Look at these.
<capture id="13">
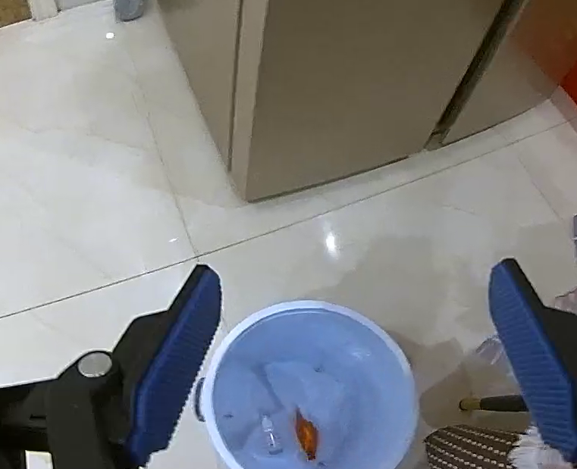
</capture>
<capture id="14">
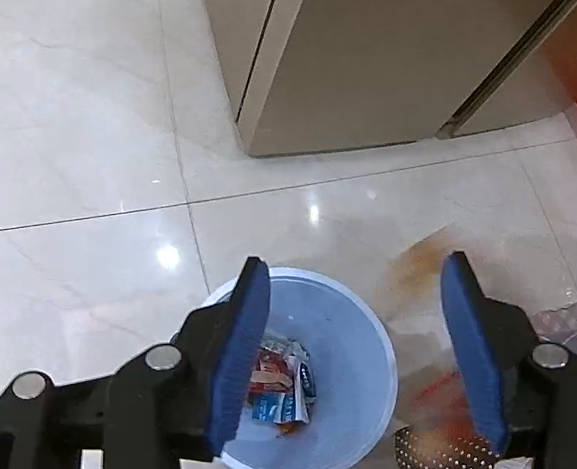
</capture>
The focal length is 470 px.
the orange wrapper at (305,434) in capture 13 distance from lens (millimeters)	696
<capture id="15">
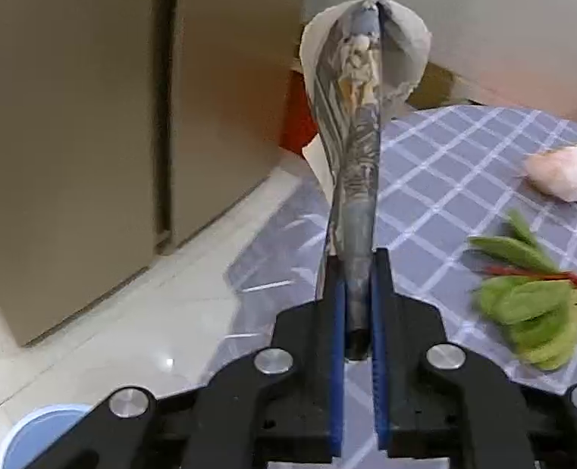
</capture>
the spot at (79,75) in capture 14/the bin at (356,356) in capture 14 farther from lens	spot at (79,75) in capture 14
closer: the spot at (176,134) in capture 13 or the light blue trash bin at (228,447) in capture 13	light blue trash bin at (228,447) in capture 13
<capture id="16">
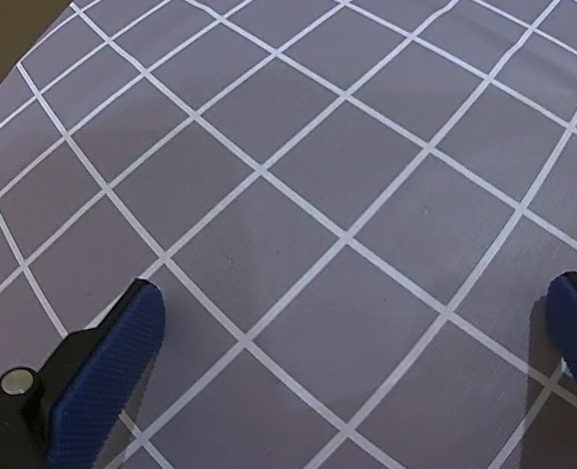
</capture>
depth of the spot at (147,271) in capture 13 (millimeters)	831
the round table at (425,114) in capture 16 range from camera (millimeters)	138
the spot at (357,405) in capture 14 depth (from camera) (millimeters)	573
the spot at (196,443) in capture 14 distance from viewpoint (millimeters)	73
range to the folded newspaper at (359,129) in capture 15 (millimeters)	117
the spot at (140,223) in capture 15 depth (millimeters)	990
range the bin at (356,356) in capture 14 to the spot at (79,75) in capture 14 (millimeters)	732
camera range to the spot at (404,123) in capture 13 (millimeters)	855
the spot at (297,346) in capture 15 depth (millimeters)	93
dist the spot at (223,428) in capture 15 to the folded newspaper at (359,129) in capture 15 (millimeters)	81
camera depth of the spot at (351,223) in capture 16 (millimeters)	125
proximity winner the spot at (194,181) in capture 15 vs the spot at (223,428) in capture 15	spot at (223,428) in capture 15
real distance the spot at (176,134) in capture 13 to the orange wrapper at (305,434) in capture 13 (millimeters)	648
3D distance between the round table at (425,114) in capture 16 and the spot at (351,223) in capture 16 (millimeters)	45
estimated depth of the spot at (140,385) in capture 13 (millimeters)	79
